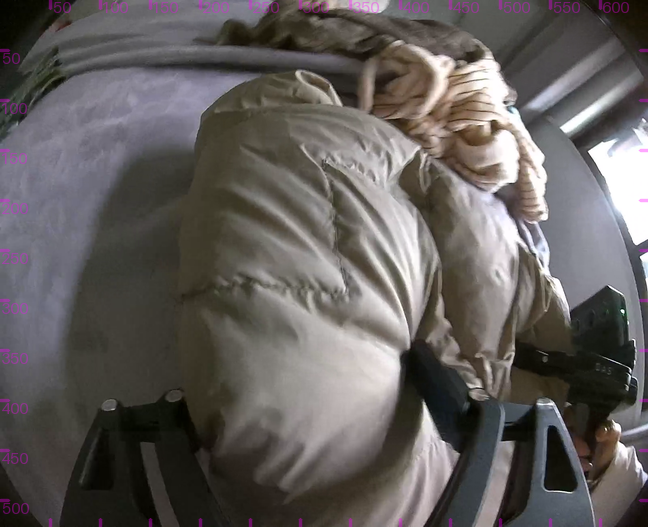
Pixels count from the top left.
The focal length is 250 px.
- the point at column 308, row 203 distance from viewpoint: 3 inches
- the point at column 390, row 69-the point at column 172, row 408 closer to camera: the point at column 172, row 408
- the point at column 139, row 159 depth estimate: 7 inches
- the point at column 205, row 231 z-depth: 3 inches
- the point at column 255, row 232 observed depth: 3 inches
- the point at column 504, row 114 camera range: 11 inches
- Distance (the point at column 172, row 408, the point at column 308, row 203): 3 inches
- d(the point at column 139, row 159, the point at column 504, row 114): 21 inches
